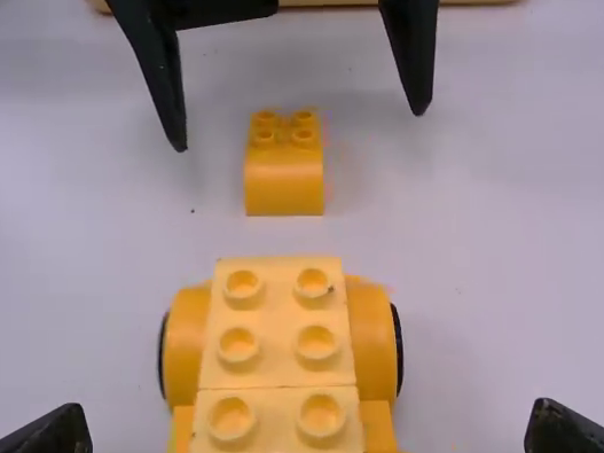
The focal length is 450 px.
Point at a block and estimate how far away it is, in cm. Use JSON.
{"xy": [284, 173], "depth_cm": 17.5}
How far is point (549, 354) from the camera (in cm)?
13.6
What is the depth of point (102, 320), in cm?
14.6
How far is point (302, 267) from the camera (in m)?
0.108
